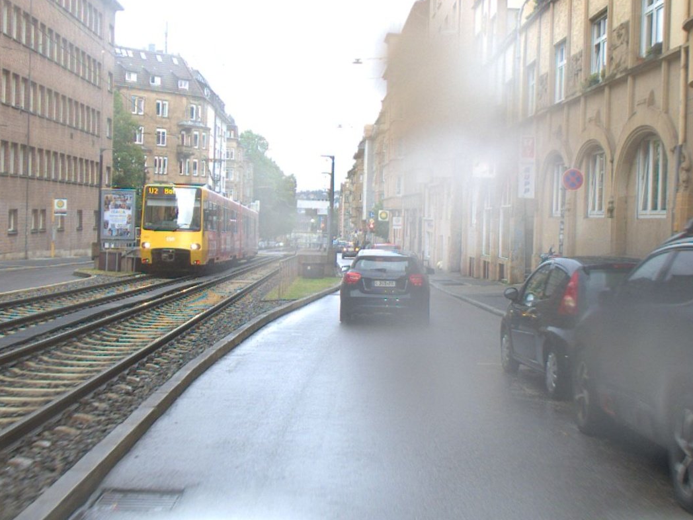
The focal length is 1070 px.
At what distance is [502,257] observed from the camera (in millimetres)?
41957

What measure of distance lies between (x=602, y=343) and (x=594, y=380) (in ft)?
1.14

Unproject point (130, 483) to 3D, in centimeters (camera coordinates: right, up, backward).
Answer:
(-138, -137, -687)

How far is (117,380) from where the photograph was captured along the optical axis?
457 inches

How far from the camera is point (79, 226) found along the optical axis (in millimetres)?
71366

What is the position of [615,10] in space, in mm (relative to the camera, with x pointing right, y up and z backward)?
(6510, 5749, -25730)

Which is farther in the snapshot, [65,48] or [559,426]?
[65,48]

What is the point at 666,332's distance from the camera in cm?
722

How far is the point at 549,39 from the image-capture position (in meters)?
33.5

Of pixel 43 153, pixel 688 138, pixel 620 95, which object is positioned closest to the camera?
pixel 688 138

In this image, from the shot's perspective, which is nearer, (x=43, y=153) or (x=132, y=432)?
(x=132, y=432)

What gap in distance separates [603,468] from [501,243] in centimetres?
3518

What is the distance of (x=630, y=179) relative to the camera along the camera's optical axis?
81.0 feet

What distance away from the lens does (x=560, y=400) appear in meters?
10.9

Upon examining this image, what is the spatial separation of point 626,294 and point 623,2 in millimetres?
18132

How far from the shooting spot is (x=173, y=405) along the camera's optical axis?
991 cm

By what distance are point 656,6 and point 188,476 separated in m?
18.9

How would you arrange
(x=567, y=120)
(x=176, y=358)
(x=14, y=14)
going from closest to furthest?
1. (x=176, y=358)
2. (x=567, y=120)
3. (x=14, y=14)

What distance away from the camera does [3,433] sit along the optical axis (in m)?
8.98

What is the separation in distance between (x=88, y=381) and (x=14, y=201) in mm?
45582

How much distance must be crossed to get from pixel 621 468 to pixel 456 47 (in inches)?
2016

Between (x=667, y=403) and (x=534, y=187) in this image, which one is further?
(x=534, y=187)

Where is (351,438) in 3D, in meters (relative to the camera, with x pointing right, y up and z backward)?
(0.04, -1.37, -8.67)
